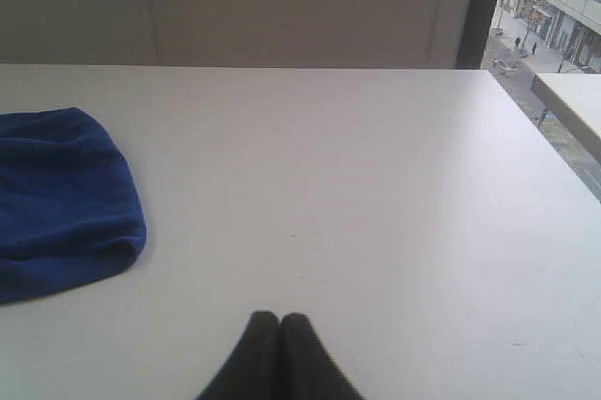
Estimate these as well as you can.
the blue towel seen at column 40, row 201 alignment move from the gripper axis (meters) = left by 0.198, then down by 0.061
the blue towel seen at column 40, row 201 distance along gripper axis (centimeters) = 30.3
